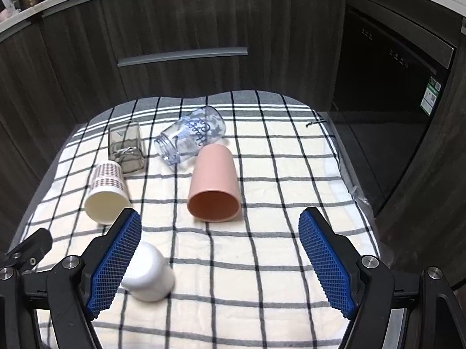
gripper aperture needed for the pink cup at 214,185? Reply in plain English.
I'd say 6.5 centimetres.
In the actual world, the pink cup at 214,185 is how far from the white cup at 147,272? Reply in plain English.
Close to 13.9 centimetres.
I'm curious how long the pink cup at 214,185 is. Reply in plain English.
I make the pink cup at 214,185 about 12.1 centimetres.
